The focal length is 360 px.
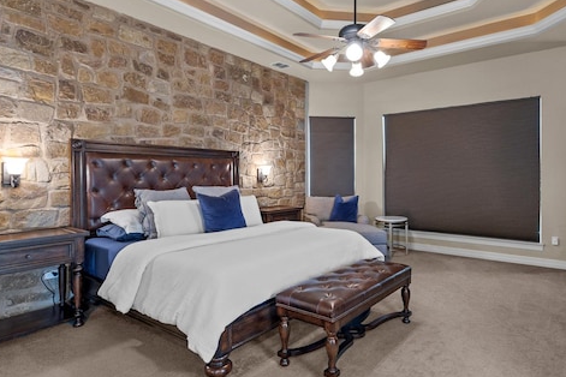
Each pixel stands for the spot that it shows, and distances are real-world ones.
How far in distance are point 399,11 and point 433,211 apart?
10.0 feet

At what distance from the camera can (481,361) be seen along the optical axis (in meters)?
2.41

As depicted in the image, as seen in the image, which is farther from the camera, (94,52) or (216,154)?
(216,154)

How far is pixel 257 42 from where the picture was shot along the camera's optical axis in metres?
4.57

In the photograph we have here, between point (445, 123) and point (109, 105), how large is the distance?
15.2 ft

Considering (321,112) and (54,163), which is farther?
(321,112)

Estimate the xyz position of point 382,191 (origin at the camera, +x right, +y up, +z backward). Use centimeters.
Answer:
(175, -5, -624)

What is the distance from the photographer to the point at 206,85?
475cm

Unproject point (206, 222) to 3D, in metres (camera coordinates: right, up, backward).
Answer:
(-0.75, -0.33, -3.66)

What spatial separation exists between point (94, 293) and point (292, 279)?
1906 millimetres

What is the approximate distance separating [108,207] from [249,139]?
85.6 inches

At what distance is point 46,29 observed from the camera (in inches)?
134

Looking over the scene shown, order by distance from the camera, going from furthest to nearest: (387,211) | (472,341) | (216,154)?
(387,211) > (216,154) > (472,341)

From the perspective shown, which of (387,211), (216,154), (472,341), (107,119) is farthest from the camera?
(387,211)

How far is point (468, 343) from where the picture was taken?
2672mm

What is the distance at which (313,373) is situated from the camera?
2.35 meters

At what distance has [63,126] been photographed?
3.57 metres

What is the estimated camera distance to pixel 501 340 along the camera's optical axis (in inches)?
106

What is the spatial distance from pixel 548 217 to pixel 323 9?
4.05 m

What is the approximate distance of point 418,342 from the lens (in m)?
2.73

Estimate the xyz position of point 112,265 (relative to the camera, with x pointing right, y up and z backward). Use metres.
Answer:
(-1.36, -0.62, -3.06)

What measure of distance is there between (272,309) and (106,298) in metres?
1.37
